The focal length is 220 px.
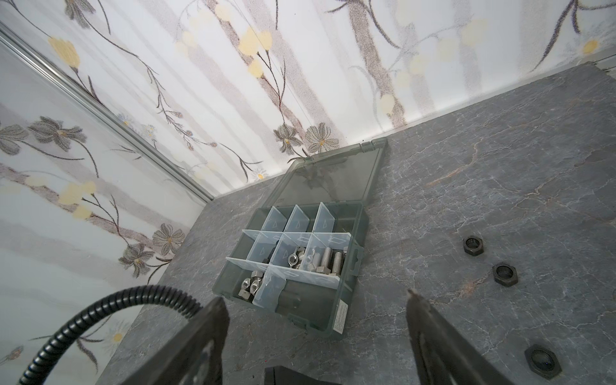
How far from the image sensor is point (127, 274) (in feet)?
2.259

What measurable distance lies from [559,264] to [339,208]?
0.283 m

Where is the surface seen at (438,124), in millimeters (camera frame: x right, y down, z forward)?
(258, -119, 461)

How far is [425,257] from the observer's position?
12.20 inches

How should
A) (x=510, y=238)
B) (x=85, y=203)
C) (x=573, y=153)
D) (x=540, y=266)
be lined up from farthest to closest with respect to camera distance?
(x=85, y=203) > (x=573, y=153) > (x=510, y=238) > (x=540, y=266)

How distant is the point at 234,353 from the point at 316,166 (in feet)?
1.400

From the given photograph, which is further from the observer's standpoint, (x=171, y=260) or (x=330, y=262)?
(x=171, y=260)

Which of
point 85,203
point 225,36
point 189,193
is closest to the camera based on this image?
point 225,36

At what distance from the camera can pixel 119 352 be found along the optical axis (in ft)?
1.909

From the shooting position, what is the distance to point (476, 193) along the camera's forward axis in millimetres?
326

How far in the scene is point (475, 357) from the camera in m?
0.061

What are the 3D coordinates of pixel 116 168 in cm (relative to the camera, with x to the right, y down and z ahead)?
(-66.1, -5.0, 71.9)

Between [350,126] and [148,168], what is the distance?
745 mm

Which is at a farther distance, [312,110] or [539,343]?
[312,110]

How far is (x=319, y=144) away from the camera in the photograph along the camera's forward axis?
0.654 metres

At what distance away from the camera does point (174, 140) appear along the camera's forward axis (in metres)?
0.763

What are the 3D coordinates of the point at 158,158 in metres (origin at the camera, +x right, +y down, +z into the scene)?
(-0.590, -0.093, 0.814)

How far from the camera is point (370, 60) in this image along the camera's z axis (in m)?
0.478

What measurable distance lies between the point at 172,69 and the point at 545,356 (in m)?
0.832

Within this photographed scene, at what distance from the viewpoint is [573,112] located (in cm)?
32.2

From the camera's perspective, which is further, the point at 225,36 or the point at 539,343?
the point at 225,36

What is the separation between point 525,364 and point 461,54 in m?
0.474

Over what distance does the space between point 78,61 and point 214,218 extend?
56.2cm
